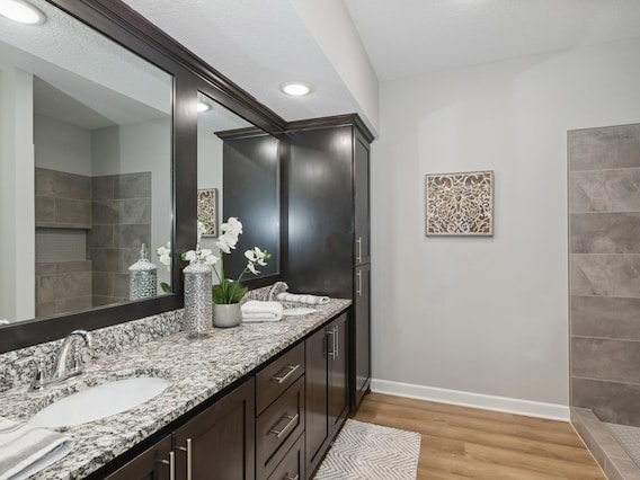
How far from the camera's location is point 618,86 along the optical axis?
2.46m

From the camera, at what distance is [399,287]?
2984 millimetres

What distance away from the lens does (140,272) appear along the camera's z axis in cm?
155

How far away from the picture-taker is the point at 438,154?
9.38ft

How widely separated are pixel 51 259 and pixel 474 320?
8.86 feet

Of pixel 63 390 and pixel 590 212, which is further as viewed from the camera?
pixel 590 212

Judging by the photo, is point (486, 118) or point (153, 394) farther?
point (486, 118)

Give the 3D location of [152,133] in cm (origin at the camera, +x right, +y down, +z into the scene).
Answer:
(-76, -48, 163)

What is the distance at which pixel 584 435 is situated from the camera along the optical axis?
7.61 ft

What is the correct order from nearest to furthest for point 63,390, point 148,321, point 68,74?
1. point 63,390
2. point 68,74
3. point 148,321

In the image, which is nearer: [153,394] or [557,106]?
[153,394]

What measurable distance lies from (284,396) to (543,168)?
240cm

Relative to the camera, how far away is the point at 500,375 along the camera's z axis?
2.73 metres

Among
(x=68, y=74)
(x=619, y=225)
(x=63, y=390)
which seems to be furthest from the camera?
(x=619, y=225)

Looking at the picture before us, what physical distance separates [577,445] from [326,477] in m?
1.63

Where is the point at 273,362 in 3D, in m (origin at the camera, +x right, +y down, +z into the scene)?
(-0.19, 0.50, 1.46)

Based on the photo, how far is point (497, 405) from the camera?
2.72 m

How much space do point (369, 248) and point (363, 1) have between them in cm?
175

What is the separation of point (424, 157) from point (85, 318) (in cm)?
252

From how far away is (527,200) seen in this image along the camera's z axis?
265cm

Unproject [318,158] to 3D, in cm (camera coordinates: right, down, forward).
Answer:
(-1, -62, 271)

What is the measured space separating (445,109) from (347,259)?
4.75 feet

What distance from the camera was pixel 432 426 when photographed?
2.50 m
